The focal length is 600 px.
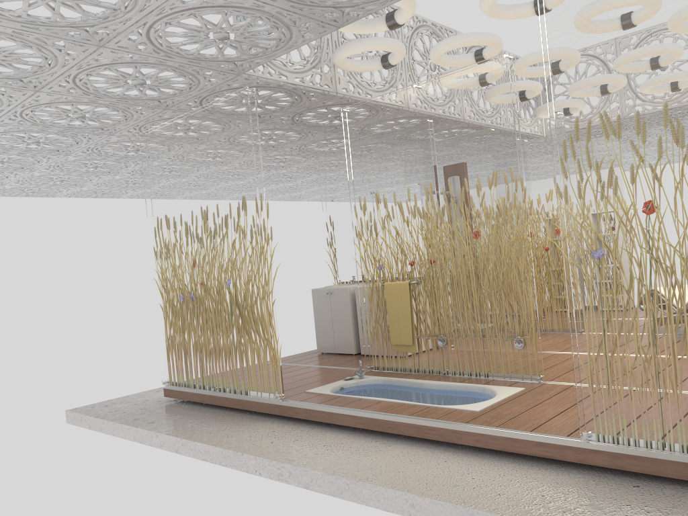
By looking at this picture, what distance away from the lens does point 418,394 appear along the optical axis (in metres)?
4.87

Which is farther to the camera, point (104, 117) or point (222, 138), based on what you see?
point (104, 117)

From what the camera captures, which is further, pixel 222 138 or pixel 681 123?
pixel 222 138

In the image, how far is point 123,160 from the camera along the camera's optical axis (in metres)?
8.28

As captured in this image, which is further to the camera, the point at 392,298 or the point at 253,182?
the point at 392,298

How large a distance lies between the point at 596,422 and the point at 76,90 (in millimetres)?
4780

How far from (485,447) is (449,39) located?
378 centimetres

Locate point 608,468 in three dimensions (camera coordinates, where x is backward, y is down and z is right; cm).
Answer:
(-323, 114, 143)

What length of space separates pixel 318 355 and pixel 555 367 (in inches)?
117

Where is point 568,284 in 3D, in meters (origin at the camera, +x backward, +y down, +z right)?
(-3.19, 0.14, 1.20)

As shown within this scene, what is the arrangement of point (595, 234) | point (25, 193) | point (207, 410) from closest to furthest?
point (595, 234), point (207, 410), point (25, 193)

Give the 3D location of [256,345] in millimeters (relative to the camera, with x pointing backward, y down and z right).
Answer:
(-5038, 736, -741)

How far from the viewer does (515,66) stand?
256 inches

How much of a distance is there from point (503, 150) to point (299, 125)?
124 inches

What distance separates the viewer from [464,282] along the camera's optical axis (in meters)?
5.07

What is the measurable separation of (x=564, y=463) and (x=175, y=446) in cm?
293

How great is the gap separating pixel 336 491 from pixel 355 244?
9.21ft

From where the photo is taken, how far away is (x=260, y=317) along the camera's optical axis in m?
4.98

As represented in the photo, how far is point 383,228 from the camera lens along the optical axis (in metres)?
5.63

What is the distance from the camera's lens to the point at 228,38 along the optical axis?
435 cm

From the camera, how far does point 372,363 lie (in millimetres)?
5820

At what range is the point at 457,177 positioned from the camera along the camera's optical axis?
5.06 metres

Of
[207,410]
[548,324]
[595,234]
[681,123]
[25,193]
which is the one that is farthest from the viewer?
[25,193]
